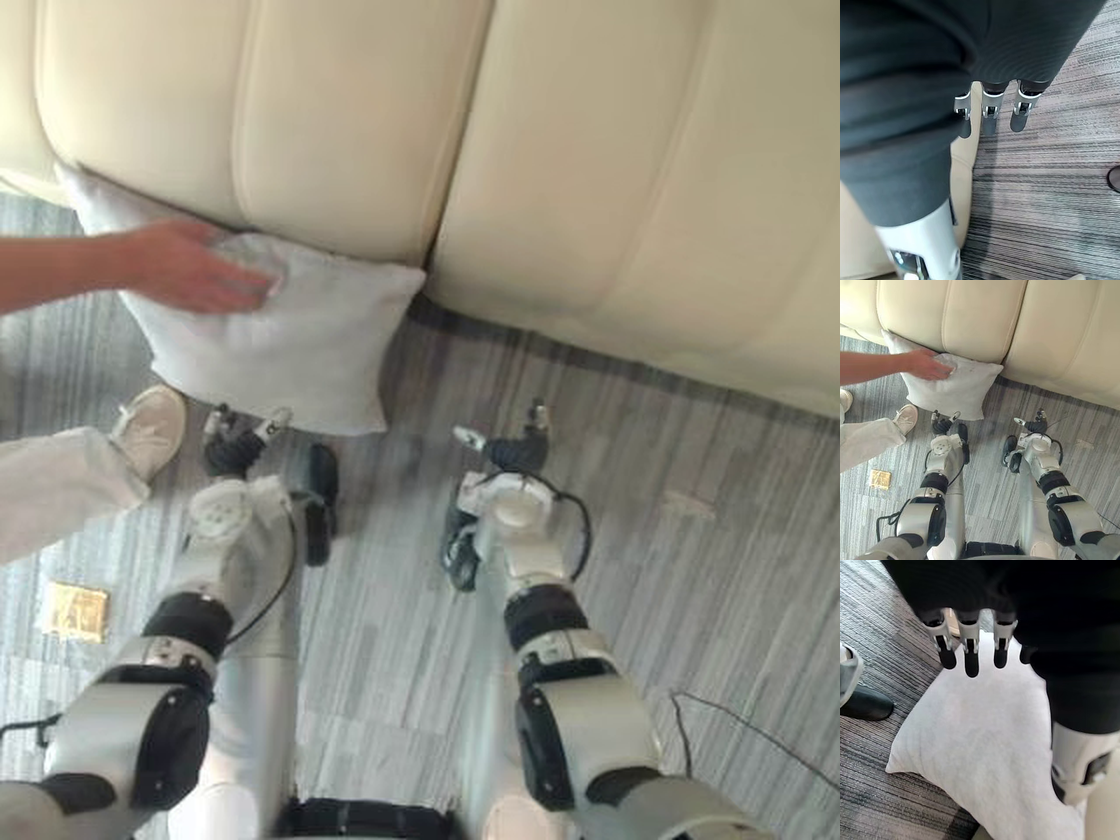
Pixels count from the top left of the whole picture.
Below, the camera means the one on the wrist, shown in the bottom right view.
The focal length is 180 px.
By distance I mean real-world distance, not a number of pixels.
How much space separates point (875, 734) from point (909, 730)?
0.127 metres

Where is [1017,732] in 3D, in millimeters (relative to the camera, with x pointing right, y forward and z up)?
(49, 231, -42)

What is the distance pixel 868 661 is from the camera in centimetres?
43.0

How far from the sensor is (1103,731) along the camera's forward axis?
60 millimetres

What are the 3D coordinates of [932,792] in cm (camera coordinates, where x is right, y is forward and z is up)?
(-11.9, 44.9, -23.4)

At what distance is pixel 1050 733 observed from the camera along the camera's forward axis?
217mm

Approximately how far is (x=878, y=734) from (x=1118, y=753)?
46.2cm

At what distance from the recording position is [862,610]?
44.6cm

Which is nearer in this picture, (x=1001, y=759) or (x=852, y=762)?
(x=1001, y=759)

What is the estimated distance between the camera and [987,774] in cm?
22.7

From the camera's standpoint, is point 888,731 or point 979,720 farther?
point 888,731

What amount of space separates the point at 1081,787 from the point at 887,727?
0.438 m

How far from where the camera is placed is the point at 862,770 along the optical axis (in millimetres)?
400

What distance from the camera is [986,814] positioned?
0.224 m

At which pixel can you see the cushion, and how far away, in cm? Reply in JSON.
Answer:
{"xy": [983, 747], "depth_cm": 24.2}

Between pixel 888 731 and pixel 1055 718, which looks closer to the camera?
pixel 1055 718

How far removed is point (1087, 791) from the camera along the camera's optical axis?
79 millimetres

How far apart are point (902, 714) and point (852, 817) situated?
236 millimetres
